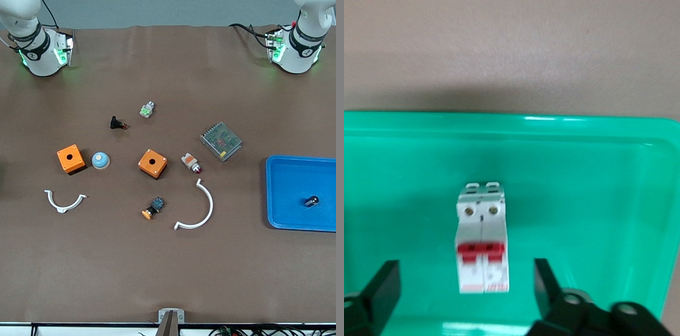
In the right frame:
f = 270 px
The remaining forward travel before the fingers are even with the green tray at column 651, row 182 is 6 cm.
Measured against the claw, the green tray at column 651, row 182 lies right.
